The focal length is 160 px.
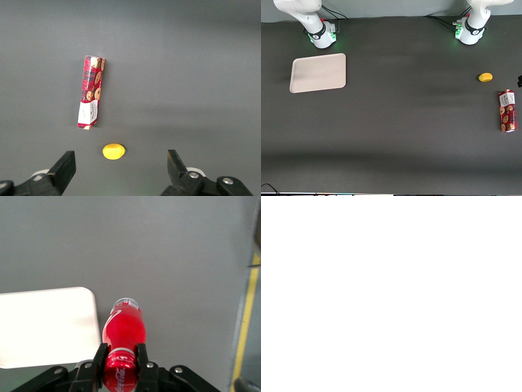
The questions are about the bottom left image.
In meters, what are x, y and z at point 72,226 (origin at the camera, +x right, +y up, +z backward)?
(-0.173, 0.202, -0.491)

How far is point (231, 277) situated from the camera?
536 millimetres

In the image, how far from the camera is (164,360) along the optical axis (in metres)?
0.59

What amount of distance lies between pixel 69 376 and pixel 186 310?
508mm

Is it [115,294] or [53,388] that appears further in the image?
[115,294]

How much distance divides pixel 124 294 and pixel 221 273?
0.32 metres

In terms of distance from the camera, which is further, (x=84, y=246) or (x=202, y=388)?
(x=84, y=246)

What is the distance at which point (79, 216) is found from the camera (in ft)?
1.59

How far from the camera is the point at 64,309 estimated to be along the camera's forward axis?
544 mm

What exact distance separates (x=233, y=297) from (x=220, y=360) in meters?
0.24

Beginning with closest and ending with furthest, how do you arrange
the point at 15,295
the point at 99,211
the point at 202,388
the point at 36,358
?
the point at 202,388 < the point at 99,211 < the point at 15,295 < the point at 36,358

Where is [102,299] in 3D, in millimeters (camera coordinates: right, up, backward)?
(-92, -17, -541)

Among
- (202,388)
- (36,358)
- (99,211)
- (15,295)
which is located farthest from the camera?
(36,358)

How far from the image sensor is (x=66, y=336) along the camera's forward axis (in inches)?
22.15

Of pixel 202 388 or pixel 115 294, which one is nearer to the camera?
pixel 202 388

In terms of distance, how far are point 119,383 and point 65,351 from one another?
1.721ft

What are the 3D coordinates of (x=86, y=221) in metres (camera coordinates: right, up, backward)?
(-0.132, 0.217, -0.490)

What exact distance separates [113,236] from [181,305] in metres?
0.31

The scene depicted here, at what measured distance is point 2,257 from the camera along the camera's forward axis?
50.5cm

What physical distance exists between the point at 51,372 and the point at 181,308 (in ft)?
1.65

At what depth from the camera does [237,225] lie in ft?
1.65

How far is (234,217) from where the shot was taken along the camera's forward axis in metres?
0.50

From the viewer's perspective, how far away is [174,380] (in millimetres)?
96
